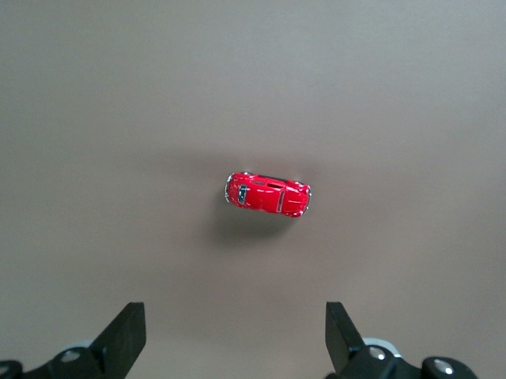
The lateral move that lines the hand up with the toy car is 5 millimeters to the right.
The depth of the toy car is 376 millimeters.
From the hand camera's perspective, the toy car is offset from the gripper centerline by 45 millimeters up.
